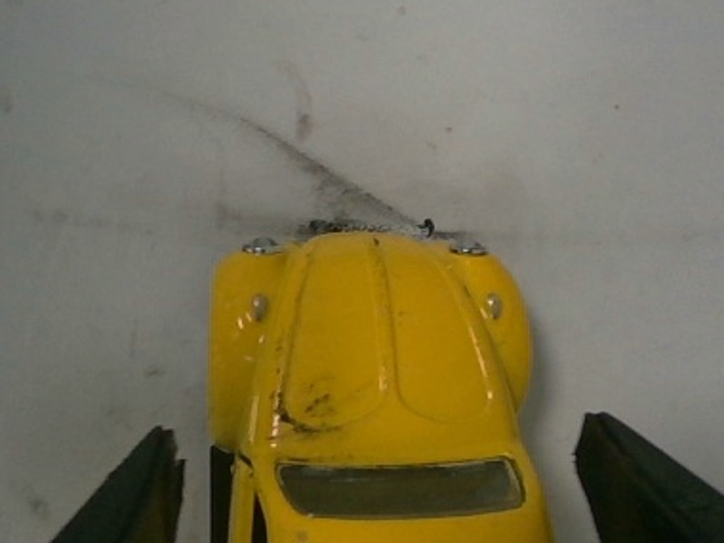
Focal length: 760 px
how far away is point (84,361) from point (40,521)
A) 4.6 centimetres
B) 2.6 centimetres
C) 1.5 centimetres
B)
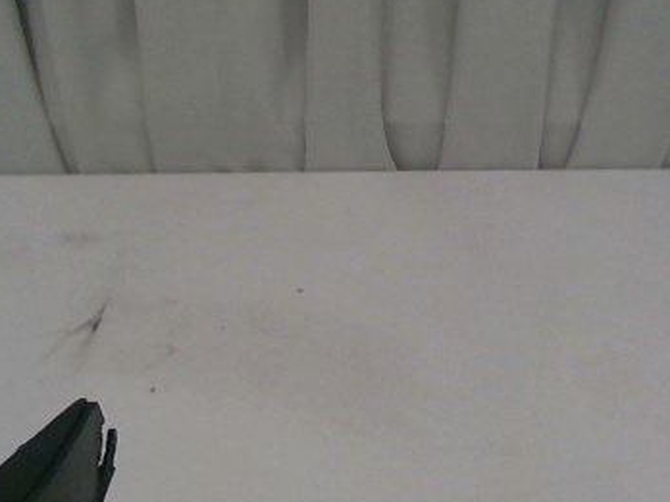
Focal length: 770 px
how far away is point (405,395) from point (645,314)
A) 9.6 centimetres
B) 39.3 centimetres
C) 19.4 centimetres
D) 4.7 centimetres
C)
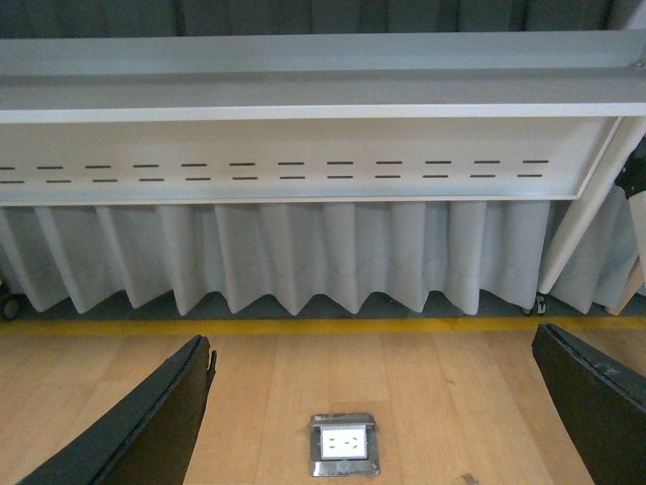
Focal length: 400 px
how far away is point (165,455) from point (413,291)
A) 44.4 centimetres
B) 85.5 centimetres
B)
